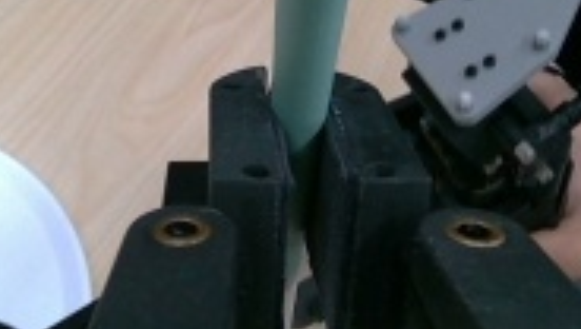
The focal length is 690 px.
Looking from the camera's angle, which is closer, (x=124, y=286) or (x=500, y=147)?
(x=124, y=286)

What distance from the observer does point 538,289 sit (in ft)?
0.225

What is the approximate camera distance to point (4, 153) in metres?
0.344

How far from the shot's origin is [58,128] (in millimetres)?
375

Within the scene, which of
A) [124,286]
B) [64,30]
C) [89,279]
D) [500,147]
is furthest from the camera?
[64,30]

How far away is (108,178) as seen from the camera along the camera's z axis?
14.41 inches

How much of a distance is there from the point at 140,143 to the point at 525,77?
22.7cm

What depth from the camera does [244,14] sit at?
1.549 ft

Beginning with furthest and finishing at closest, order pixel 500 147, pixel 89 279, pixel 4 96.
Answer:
pixel 4 96 → pixel 89 279 → pixel 500 147

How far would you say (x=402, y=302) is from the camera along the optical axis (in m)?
0.085

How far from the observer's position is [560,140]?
0.241 m

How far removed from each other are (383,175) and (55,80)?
0.346 m

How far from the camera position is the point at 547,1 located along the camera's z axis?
9.05 inches

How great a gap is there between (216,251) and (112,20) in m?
0.391

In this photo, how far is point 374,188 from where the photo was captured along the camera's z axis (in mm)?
83

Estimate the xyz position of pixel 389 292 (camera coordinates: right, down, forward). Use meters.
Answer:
(0.012, 0.016, 0.087)

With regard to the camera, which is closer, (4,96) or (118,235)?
(118,235)

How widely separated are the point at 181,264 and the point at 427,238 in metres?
0.027

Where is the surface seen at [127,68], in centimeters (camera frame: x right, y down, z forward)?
(-10.1, -5.9, 41.5)

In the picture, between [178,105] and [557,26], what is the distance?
0.786ft

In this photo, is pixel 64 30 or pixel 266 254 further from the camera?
pixel 64 30

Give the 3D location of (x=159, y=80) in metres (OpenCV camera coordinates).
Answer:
(-0.081, -0.052, 0.416)

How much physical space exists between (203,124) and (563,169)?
0.700 ft
